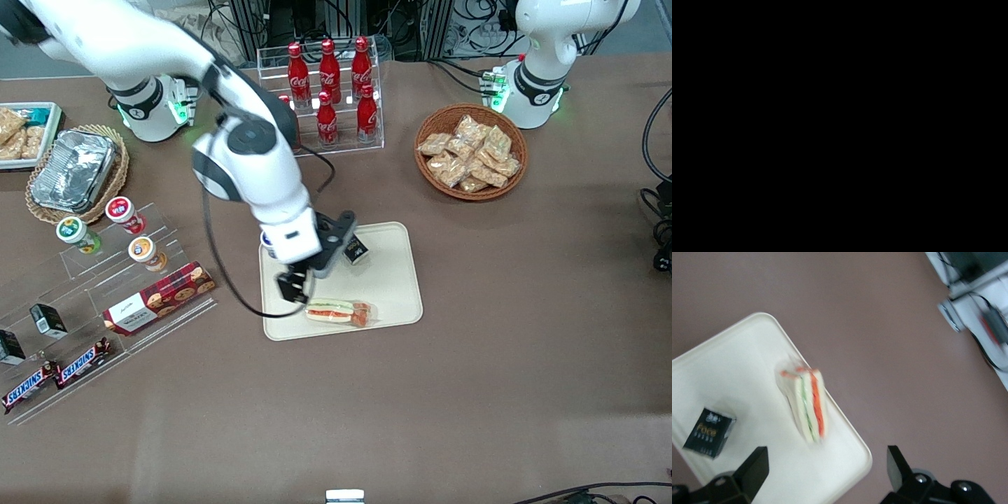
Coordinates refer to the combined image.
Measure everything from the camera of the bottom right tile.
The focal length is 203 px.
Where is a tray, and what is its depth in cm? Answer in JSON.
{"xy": [740, 372], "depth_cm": 37.9}
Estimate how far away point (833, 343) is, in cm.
41.9
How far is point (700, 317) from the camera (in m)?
0.382
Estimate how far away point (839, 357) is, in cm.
41.7
